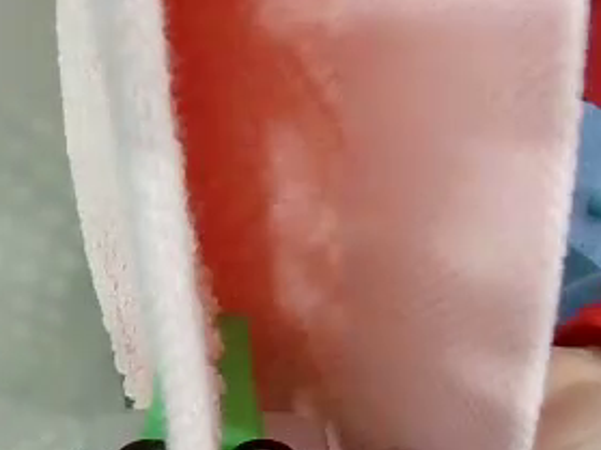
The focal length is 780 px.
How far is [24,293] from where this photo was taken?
47.6 centimetres

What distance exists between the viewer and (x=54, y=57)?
17.24 inches

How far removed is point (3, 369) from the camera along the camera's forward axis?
487 millimetres

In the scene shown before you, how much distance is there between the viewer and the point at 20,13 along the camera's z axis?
422mm

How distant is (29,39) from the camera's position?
428 mm

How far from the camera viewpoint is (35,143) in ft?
1.48
